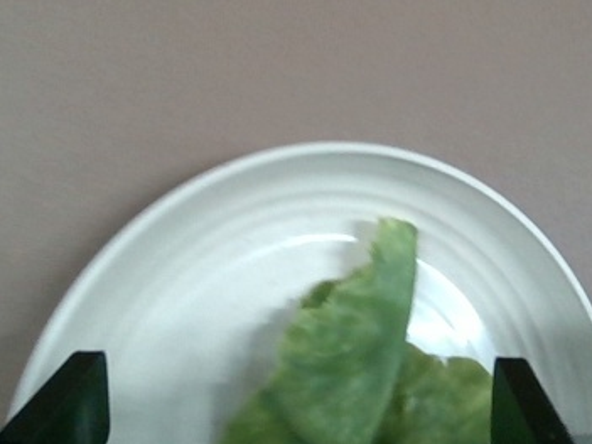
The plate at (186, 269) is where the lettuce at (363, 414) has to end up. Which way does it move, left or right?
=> left
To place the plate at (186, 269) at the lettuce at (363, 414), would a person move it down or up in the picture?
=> down
